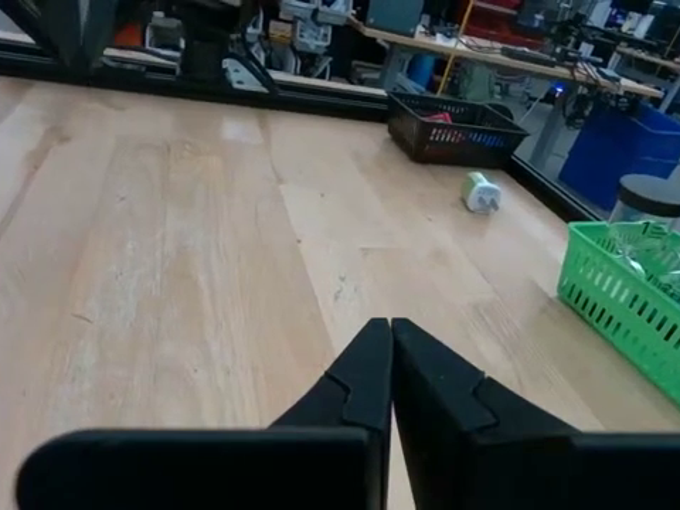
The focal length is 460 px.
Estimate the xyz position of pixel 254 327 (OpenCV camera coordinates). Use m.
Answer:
(-0.049, 0.041, 0.261)

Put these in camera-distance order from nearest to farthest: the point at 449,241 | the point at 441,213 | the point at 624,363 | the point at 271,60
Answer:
the point at 624,363 → the point at 449,241 → the point at 441,213 → the point at 271,60

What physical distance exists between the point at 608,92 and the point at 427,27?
119.2cm

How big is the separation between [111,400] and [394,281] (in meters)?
0.194

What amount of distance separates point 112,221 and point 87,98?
250 mm

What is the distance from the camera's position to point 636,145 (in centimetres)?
261.3

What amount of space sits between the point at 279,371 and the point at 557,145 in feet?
11.566

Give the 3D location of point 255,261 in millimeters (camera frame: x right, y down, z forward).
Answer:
(-57, 4, 314)

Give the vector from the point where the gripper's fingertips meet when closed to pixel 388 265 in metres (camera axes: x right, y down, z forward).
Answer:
(0.025, -0.011, 0.235)

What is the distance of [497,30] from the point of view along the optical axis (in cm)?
377.4

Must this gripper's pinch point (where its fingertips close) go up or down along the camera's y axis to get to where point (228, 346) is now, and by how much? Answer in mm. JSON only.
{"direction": "down", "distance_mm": 30}

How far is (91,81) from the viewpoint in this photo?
0.514 metres

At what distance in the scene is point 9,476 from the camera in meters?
0.170

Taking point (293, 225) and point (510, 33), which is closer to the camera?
point (293, 225)

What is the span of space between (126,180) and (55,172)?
0.169ft

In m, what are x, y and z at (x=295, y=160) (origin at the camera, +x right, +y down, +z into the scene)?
(-0.045, -0.096, 0.467)

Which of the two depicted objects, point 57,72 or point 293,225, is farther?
point 57,72

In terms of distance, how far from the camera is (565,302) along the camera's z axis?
1.152ft

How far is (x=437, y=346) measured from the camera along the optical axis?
88 millimetres

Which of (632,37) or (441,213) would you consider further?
(632,37)

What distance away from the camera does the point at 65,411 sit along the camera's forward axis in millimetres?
196

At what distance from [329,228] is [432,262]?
3.41 inches

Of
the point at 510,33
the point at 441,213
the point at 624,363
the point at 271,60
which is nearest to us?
the point at 624,363

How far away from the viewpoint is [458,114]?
0.615 m

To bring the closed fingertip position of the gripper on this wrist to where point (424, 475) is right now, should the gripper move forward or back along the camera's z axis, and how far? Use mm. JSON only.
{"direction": "back", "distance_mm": 33}

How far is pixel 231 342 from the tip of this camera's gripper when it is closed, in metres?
0.159

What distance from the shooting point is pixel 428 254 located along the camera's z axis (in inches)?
14.54
